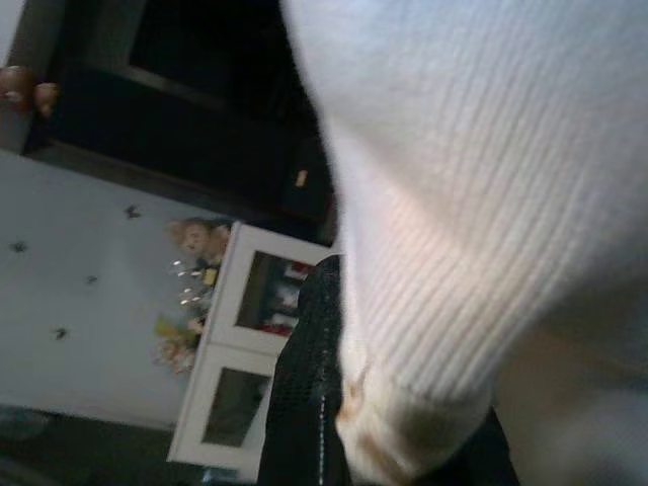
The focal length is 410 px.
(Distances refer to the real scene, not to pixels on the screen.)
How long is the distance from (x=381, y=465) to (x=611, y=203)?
0.156ft

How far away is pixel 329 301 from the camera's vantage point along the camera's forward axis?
0.07 metres

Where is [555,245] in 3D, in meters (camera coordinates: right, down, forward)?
(0.029, 0.000, 0.052)

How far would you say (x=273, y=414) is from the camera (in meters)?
0.07

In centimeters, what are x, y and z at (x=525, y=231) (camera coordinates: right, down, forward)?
(2.5, -0.2, 5.2)

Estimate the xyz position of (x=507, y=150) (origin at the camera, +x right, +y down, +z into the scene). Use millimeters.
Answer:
(23, -12, 52)

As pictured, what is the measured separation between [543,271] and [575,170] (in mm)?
13

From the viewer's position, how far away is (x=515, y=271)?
0.05 metres

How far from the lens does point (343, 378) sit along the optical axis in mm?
62

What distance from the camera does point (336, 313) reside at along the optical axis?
68 millimetres

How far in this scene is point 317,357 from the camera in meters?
0.07

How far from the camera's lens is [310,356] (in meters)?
0.07

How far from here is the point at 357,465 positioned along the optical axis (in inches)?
2.37

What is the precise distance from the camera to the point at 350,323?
2.41 inches
